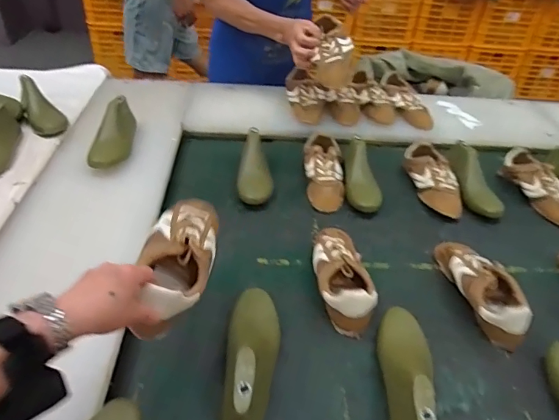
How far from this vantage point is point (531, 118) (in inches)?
48.95

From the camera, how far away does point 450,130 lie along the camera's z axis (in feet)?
3.899

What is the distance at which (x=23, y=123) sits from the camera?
3.351ft

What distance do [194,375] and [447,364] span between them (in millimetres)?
366

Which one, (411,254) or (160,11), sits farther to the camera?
(160,11)

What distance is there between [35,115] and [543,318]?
1.114 metres

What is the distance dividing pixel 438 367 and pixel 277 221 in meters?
0.395

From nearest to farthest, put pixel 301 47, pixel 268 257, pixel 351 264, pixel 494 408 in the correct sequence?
pixel 494 408, pixel 351 264, pixel 268 257, pixel 301 47

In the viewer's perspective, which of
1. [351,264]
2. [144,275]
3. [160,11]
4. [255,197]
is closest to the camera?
[144,275]

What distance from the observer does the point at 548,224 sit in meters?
0.943

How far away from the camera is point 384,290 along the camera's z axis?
761 mm

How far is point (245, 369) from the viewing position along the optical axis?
53.9 centimetres

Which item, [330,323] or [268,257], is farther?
[268,257]

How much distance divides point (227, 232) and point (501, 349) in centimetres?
50.4

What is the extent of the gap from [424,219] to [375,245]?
0.146m

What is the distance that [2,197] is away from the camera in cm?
81.7

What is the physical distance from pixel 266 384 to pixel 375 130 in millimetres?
733

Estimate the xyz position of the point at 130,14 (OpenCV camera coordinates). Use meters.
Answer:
(-0.711, -0.933, 2.110)

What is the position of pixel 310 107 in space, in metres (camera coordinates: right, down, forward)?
(0.081, -0.268, 1.158)

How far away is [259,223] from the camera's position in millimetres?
878

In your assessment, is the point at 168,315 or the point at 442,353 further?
the point at 442,353

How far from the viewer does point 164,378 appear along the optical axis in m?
0.617

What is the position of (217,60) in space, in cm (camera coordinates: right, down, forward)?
(-18.9, -45.4, 134.4)
